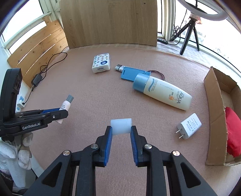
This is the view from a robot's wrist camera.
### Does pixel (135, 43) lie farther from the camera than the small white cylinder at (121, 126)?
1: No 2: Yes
2: Yes

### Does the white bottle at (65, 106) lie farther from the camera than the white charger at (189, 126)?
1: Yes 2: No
1: Yes

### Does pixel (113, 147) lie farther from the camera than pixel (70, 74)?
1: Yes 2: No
2: No

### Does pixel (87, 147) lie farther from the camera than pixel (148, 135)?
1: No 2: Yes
1: No

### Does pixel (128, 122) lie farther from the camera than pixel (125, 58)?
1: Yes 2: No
2: No

